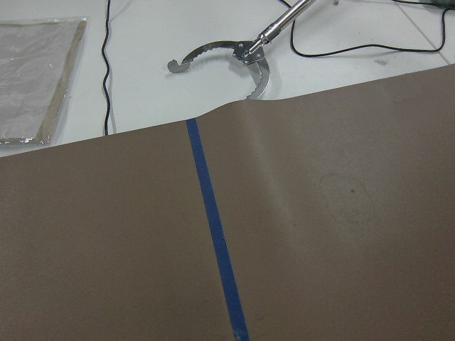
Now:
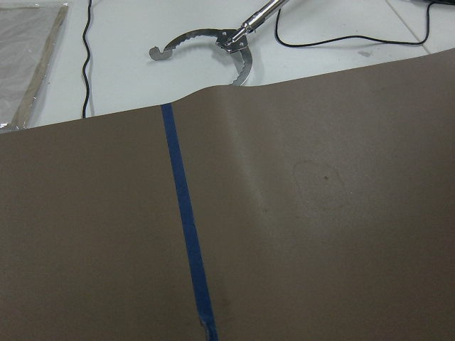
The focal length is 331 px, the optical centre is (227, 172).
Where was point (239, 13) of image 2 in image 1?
[254, 23]
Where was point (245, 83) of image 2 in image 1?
[263, 94]
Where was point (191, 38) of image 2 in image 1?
[208, 50]
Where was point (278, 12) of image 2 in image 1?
[293, 23]
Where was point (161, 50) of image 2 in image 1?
[179, 63]
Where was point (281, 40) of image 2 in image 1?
[296, 50]
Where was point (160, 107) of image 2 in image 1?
[185, 123]
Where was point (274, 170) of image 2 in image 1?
[300, 184]
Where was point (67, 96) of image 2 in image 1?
[89, 110]
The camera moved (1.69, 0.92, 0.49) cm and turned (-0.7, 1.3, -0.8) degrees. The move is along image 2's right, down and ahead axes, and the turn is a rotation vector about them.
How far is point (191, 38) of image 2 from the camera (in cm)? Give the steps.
Same point in image 1: (208, 50)
Lens distortion: small
With the camera's turn undone = (208, 50) rotated by (0.7, -1.3, 0.8) degrees = (202, 45)
Disparity in x = 202 - 191 = 11 px
Pixels from centre = 202 - 227 = -25 px
Depth = (focal length * move right - pixels from centre * move ahead) / disparity = (331 * 1.69 - (-25) * 0.49) / 11 = (559.39 - (-12.25)) / 11 = 571.64 / 11 = 52.0 cm
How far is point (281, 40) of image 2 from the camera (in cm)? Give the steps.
Same point in image 1: (296, 50)
Lens distortion: small
With the camera's turn undone = (296, 50) rotated by (0.7, -1.3, 0.8) degrees = (290, 47)
Disparity in x = 290 - 281 = 9 px, too small to triangulate
Estimated depth ≈ 53.4 cm
